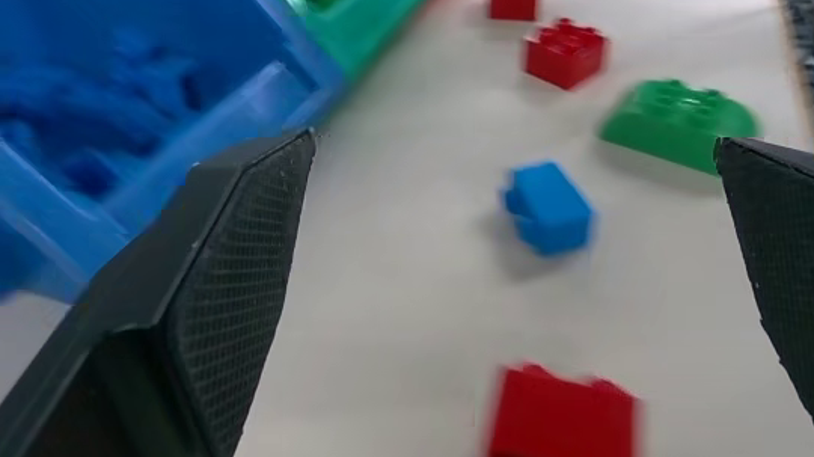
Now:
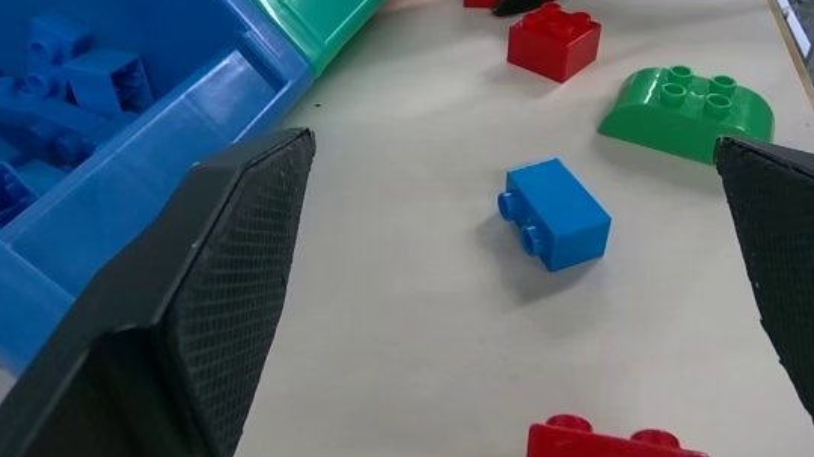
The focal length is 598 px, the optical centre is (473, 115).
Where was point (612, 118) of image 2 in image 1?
[610, 125]
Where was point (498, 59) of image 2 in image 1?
[513, 68]
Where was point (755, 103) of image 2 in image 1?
[738, 114]
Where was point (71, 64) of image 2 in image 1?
[146, 69]
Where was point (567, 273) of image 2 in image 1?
[556, 259]
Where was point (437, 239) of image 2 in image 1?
[446, 226]
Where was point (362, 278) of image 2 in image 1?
[380, 256]
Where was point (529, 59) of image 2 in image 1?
[539, 69]
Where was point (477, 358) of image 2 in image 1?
[471, 324]
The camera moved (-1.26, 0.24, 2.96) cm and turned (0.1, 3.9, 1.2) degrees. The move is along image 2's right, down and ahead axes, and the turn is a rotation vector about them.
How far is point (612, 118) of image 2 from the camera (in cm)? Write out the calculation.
In image 1: (610, 125)
Lens distortion: small
With the camera's turn undone = (610, 125) rotated by (-0.1, -3.9, -1.2) degrees = (568, 123)
Shift in x = 568 − 612 = -44 px
Pixels from centre = 568 − 473 = 95 px
Depth = (focal length × move right − pixels from centre × move ahead) ÷ shift = (598 × (-1.26) − 95 × 2.96) ÷ (-44) = (-753.48 − 281.2) ÷ (-44) = -1034.68 ÷ (-44) = 23.5 cm
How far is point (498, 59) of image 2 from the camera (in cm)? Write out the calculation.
In image 1: (513, 68)
Lens distortion: small
With the camera's turn undone = (513, 68) rotated by (-0.1, -3.9, -1.2) degrees = (471, 69)
Shift in x = 471 − 498 = -27 px
Pixels from centre = 471 − 473 = -2 px
Depth = (focal length × move right − pixels from centre × move ahead) ÷ shift = (598 × (-1.26) − (-2) × 2.96) ÷ (-27) = (-753.48 − (-5.92)) ÷ (-27) = -747.56 ÷ (-27) = 27.7 cm
